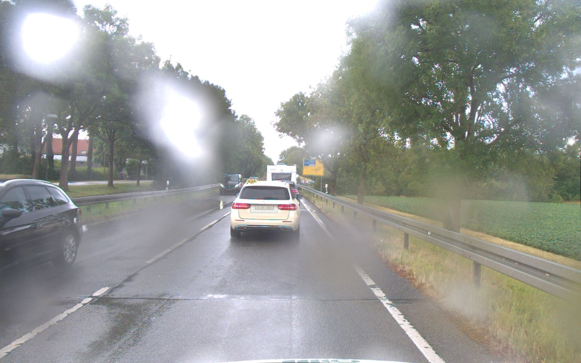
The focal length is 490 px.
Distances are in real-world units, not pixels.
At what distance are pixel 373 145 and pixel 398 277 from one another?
3042 cm

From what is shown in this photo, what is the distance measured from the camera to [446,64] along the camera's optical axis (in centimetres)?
1372

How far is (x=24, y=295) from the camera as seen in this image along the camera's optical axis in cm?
653

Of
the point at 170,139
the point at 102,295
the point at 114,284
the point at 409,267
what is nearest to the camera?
the point at 102,295

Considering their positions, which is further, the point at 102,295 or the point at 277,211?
the point at 277,211

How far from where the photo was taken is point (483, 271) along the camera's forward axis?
6.83 meters

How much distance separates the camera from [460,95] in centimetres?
1561

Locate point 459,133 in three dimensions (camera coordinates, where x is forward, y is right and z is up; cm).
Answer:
(1426, 478, 126)

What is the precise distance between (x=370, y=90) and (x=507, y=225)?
62.1 feet

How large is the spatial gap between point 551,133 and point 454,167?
8.01 ft

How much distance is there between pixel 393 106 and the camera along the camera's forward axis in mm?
14802

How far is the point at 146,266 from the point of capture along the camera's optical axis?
28.2 feet

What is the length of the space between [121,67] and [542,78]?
29.5 meters

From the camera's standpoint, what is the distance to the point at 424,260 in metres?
9.09

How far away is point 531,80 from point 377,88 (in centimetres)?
428

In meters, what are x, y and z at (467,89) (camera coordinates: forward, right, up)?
(17.05, 6.03, 2.96)

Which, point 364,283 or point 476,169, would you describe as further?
point 476,169

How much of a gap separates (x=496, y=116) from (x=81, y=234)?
9.87 meters

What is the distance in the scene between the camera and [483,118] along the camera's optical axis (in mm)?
14396

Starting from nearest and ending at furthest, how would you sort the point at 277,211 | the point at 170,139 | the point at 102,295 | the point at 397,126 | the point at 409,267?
the point at 102,295 → the point at 409,267 → the point at 277,211 → the point at 397,126 → the point at 170,139

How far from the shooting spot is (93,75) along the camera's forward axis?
33686 millimetres

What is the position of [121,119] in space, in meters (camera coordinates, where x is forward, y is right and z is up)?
(37.98, -13.50, 4.38)
